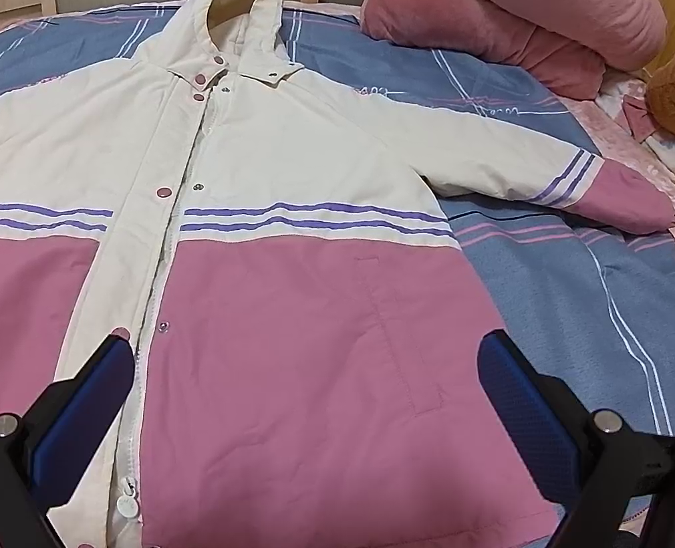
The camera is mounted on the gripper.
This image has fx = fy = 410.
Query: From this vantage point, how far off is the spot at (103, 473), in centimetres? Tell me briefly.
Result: The camera sees the spot at (103, 473) at a depth of 21.4 centimetres.
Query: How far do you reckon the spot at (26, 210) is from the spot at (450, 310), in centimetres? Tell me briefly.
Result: A string stretched from the spot at (26, 210) to the spot at (450, 310) would measure 40.9 centimetres.
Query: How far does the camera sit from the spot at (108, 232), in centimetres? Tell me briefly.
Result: The camera sees the spot at (108, 232) at a depth of 32.8 centimetres.
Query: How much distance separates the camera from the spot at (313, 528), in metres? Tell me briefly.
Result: The camera is separated from the spot at (313, 528) by 0.222 metres.
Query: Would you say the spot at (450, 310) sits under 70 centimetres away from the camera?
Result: yes
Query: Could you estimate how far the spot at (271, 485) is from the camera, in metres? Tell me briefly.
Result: Relative to the camera, the spot at (271, 485) sits at a depth of 0.235 metres.
